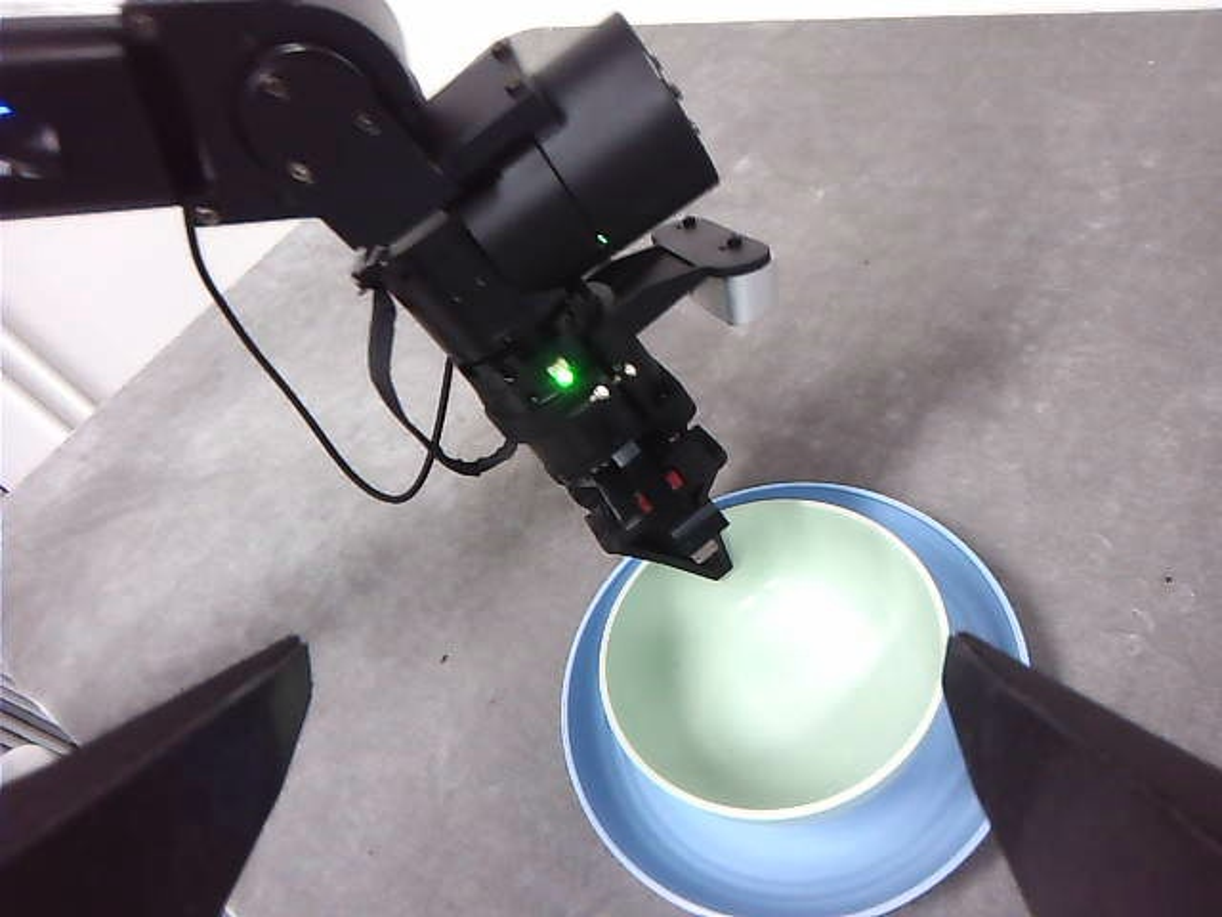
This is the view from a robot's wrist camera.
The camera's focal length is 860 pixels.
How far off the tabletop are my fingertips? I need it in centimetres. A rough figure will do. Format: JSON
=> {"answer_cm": 26}
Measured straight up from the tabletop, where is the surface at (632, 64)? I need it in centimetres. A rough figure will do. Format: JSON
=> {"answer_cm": 26}
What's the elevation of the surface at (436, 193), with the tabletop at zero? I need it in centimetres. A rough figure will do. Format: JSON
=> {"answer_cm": 25}
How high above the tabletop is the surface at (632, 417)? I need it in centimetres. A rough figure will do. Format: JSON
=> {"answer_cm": 15}
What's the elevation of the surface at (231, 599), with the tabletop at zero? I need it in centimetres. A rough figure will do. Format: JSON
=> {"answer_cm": 0}
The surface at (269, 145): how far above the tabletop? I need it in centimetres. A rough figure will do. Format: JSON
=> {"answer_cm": 28}
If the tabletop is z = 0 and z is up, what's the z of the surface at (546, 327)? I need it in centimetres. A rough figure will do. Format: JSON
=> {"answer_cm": 20}
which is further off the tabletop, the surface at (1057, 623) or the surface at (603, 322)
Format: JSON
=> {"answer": "surface at (603, 322)"}
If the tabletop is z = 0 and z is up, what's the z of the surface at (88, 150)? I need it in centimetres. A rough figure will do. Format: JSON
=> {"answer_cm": 30}
